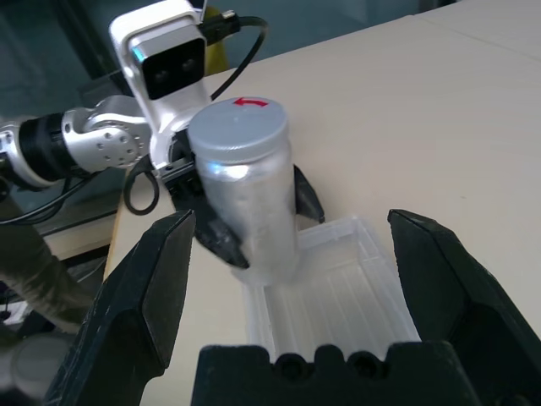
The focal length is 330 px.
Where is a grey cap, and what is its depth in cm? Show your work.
Pixel: (239, 130)
Edge pixels: (188, 138), (286, 122)
Apparent size = sqrt((286 - 188)^2 + (138 - 122)^2) = 99 px
Physical size: about 4.8 cm
Distance from the camera = focal length * physical size / apparent size = 330 * 4.8 / 99 = 16.0 cm
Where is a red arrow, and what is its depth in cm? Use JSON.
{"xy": [239, 101], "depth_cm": 17.3}
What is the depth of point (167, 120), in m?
0.237
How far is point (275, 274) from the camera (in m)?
0.208
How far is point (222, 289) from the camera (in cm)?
26.4
